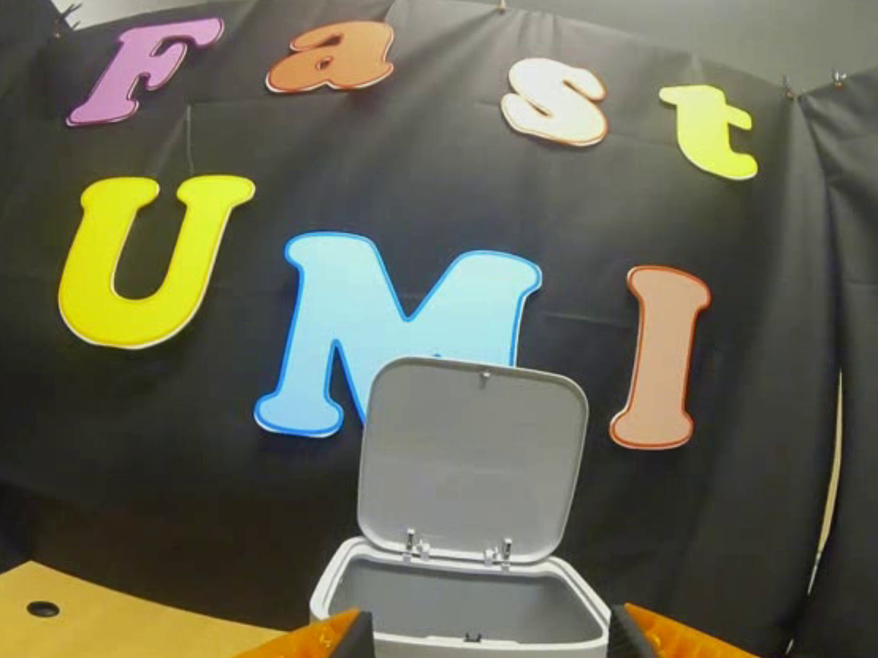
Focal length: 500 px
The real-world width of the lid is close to 20.0 centimeters.
